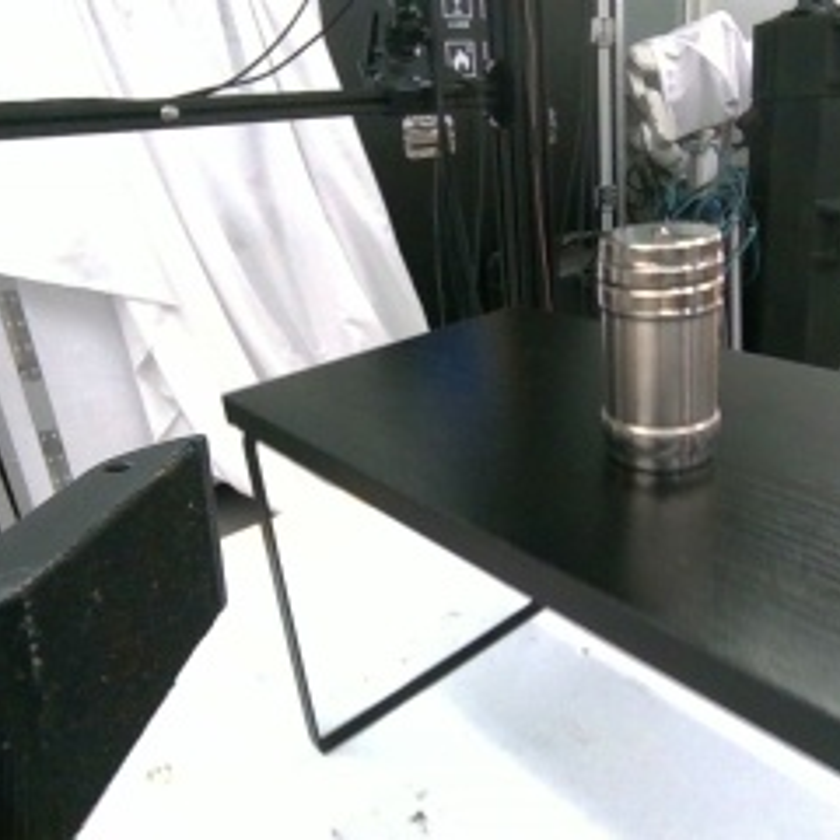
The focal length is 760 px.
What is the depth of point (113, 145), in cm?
158.6
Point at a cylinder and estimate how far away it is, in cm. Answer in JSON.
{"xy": [663, 348], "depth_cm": 24.8}
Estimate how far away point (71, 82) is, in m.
1.507
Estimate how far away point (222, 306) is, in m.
1.795
